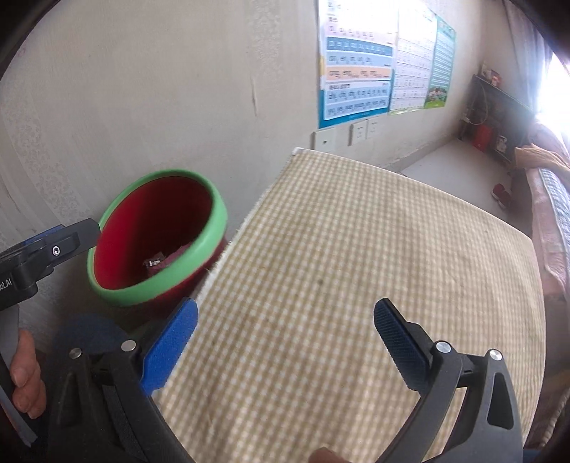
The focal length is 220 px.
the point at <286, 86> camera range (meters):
0.432
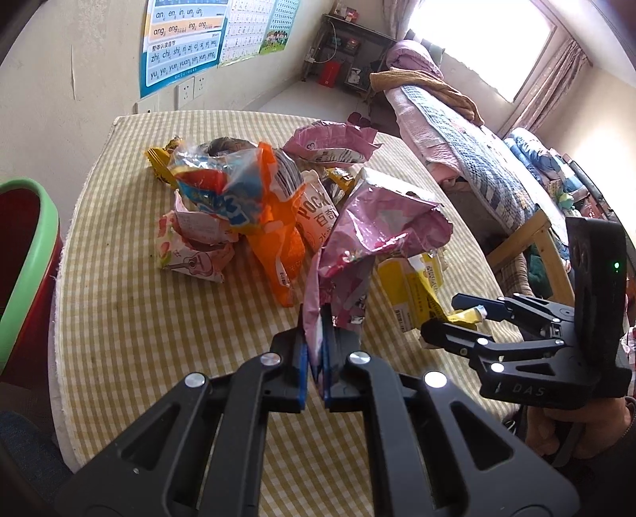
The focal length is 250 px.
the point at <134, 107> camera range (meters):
0.401
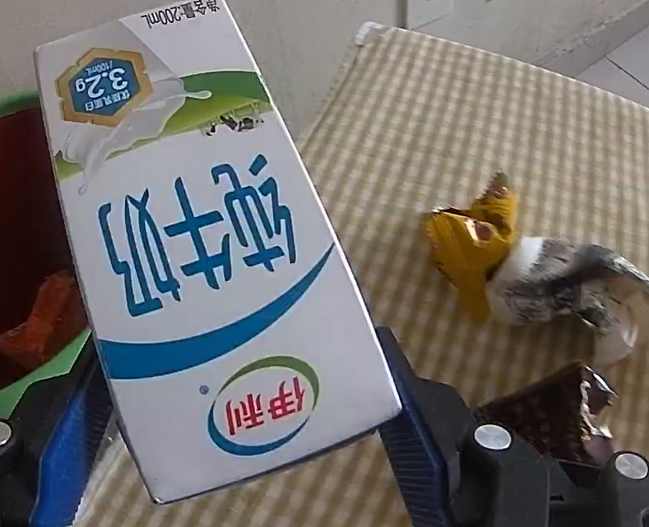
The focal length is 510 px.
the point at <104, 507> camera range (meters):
0.195
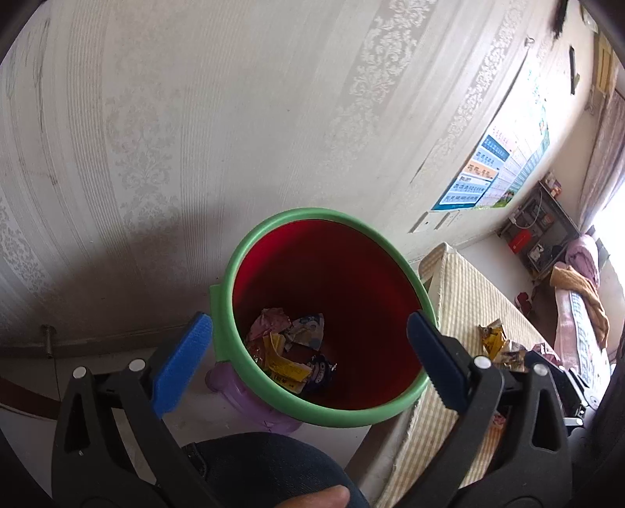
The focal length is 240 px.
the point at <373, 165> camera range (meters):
0.379
